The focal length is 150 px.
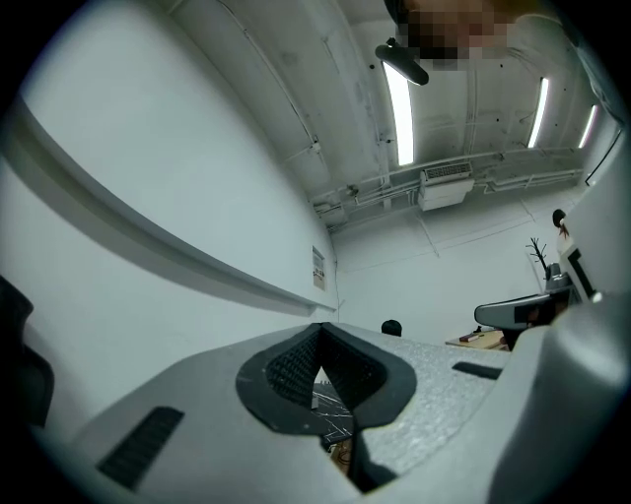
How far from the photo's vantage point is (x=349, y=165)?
2.131 m

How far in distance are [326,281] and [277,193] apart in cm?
141.3

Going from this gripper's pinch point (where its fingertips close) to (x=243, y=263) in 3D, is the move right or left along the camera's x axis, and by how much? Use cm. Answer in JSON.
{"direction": "left", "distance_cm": 45.6}

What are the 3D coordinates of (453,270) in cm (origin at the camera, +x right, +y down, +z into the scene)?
(221.4, 31.2, 191.0)

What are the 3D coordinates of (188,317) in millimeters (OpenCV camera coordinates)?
(-650, 340, 586)

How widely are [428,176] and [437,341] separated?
2.460m

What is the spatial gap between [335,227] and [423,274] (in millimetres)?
1818

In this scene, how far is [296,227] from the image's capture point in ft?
5.501

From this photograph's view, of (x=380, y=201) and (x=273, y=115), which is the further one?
(x=380, y=201)

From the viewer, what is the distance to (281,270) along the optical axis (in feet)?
3.988

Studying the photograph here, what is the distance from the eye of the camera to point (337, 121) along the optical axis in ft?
5.133

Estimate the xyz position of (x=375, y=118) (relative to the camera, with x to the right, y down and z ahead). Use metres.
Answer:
(0.683, -1.545, 1.326)

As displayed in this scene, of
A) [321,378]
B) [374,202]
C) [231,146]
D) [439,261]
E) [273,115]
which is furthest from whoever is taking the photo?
[374,202]

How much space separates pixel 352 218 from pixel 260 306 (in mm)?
2501

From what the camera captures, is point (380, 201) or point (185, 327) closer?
point (185, 327)

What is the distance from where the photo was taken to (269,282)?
1040 mm

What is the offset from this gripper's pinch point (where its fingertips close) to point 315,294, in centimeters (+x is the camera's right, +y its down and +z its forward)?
(-1.2, 47.2, 162.7)

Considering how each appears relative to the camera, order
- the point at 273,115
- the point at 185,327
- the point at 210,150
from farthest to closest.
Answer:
the point at 273,115 > the point at 210,150 > the point at 185,327

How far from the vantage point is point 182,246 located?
57.4 centimetres

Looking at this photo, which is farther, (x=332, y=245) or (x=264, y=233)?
(x=332, y=245)

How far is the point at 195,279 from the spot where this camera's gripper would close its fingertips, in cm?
88.4

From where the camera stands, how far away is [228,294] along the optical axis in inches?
33.83

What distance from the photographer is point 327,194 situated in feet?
7.274

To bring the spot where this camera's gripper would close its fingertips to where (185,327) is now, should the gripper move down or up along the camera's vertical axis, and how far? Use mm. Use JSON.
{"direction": "down", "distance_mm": 328}

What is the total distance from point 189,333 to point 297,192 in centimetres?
190.4

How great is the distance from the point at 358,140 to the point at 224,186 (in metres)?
1.912

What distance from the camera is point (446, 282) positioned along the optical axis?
1.894 metres
